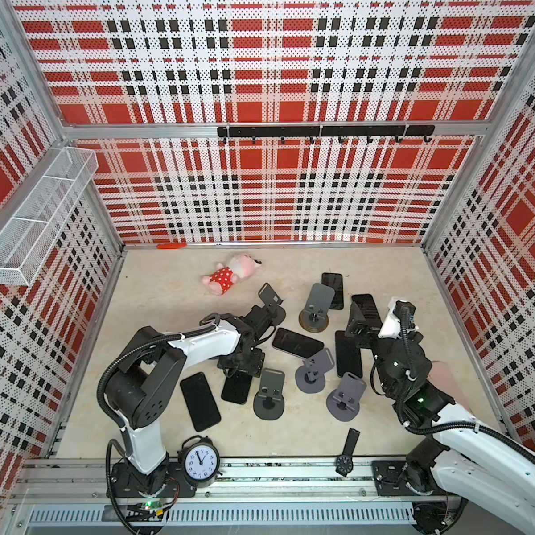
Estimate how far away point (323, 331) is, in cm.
100.1
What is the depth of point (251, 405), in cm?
86.6
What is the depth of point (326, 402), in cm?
86.6
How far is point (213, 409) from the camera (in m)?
0.85
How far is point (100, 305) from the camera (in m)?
1.12
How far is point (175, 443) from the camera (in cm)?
79.9
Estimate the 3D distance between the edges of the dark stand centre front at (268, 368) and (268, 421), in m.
0.15
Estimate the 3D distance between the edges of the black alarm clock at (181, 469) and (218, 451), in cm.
8.7
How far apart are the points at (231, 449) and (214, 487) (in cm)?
8.5
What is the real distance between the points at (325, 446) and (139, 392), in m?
0.52
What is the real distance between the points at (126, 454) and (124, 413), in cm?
15.1
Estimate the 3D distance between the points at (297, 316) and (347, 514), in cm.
51.3
